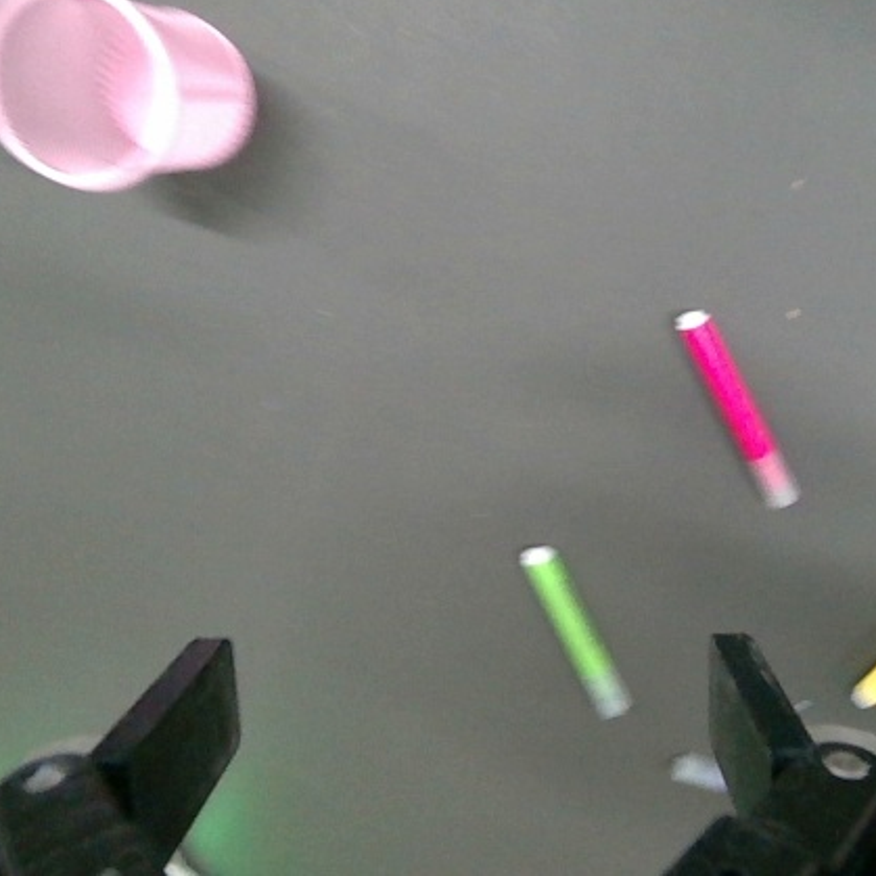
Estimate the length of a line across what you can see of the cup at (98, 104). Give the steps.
Actual size ≈ 8.5 cm
Opposite edges: (70, 184), (136, 3)
Size in the image = √((136 − 70)² + (184 − 3)²) = 193 px
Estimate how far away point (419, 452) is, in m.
0.50
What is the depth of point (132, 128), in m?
0.45
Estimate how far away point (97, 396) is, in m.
0.51
